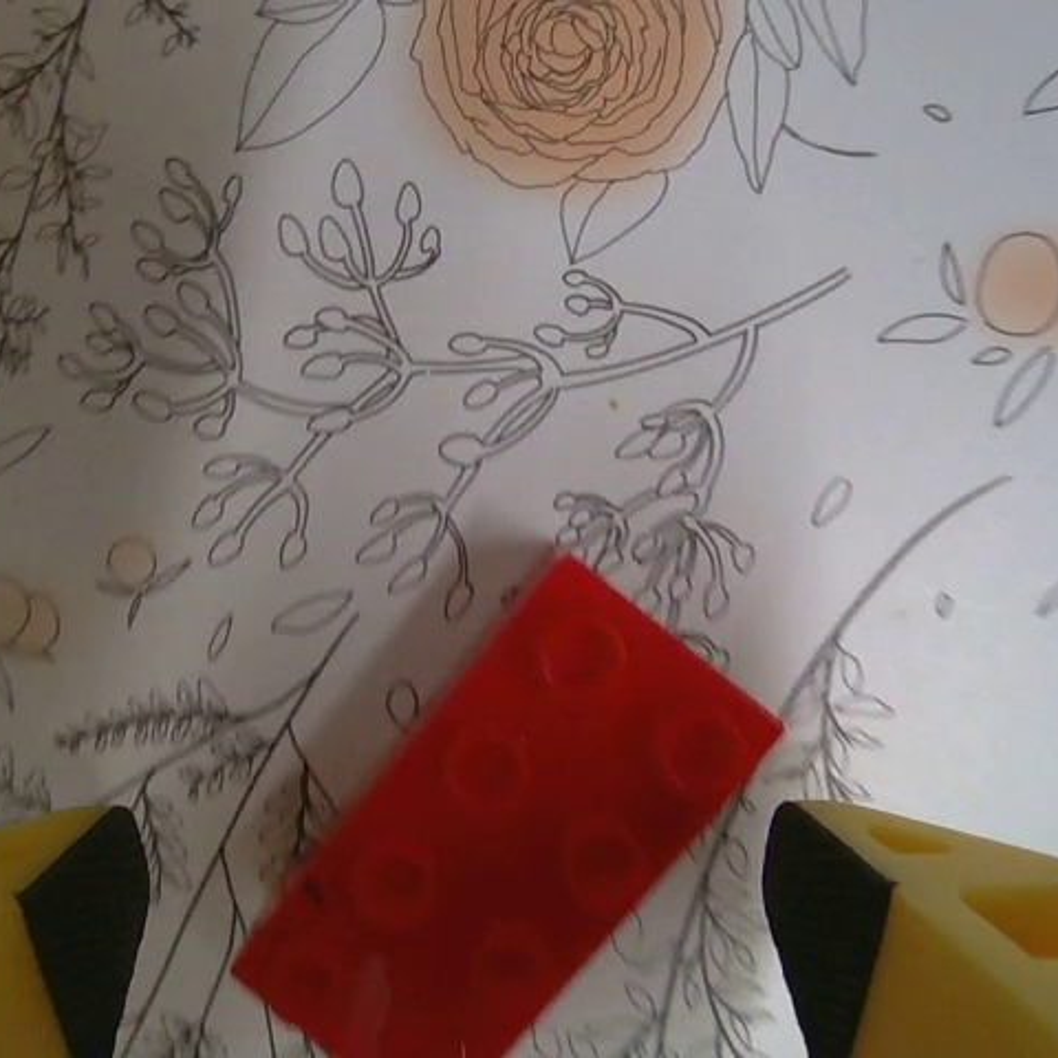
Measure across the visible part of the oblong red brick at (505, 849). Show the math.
Actual size ≈ 3.1 cm
Endpoints: (393, 758), (612, 936)
Size in pixels = √((612 − 393)² + (936 − 758)²) = 282 px
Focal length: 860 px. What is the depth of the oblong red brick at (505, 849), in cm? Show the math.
Depth = focal length × actual size ÷ size in pixels = 860 × 3.1 ÷ 282 = 9.5 cm
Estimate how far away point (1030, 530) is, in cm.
10.8
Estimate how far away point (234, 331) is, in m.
0.114
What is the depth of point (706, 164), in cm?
10.8
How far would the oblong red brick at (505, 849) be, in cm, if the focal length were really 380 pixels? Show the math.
Depth = focal length × actual size ÷ size in pixels = 380 × 3.1 ÷ 282 = 4.2 cm
